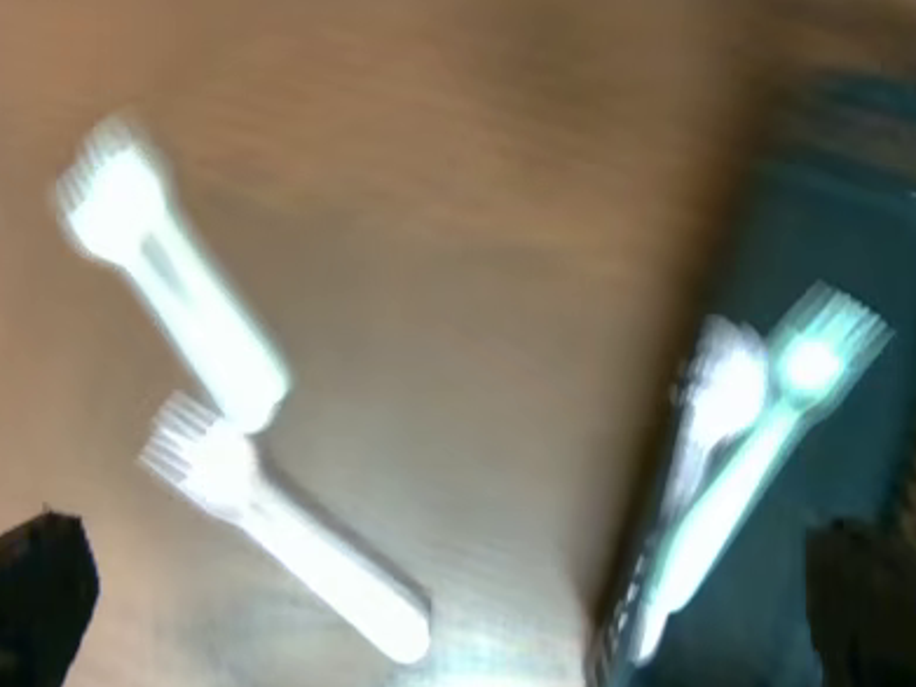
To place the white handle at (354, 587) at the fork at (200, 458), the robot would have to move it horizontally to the left in the image.
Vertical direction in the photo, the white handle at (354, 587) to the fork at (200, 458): up.
